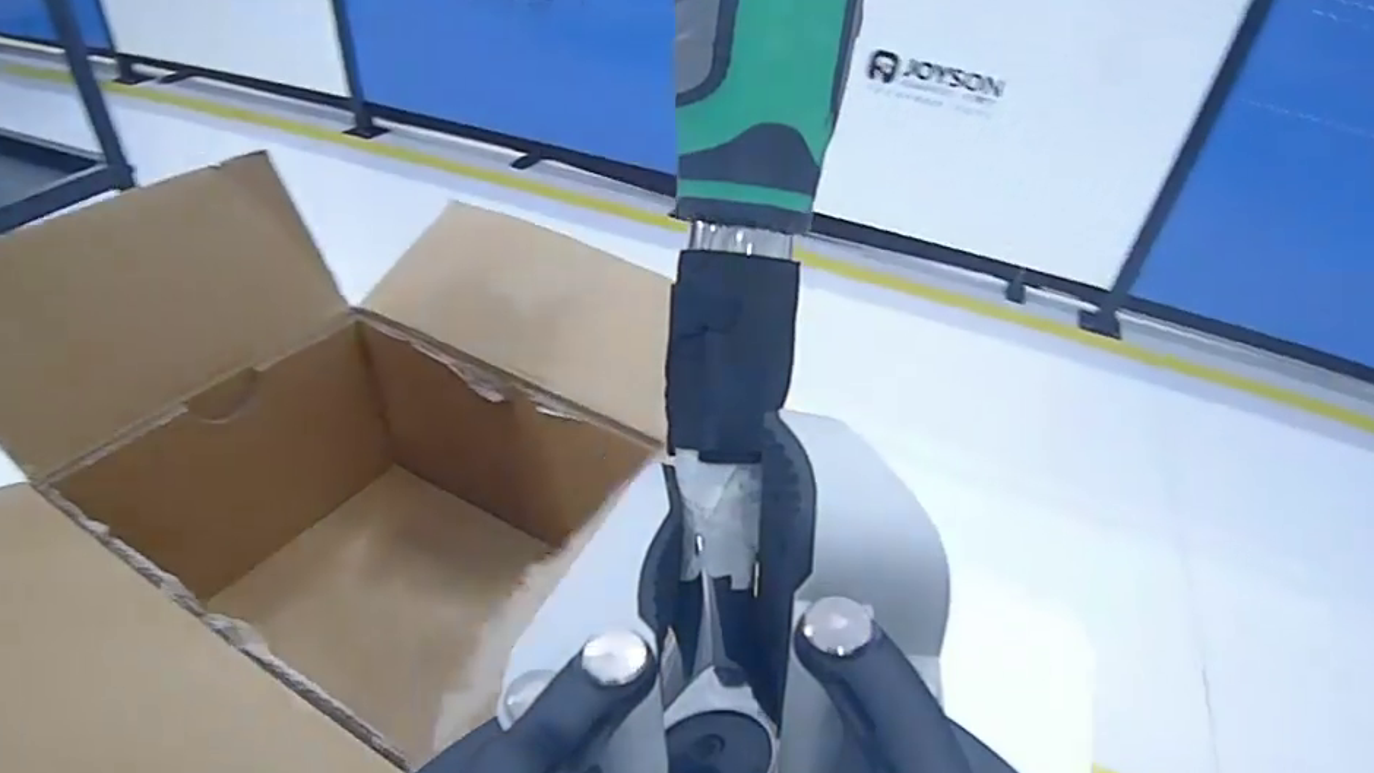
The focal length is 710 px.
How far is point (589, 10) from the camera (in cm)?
235.3
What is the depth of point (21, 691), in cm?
26.9
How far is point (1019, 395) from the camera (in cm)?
198.7
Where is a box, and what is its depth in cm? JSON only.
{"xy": [129, 668], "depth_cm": 29.0}
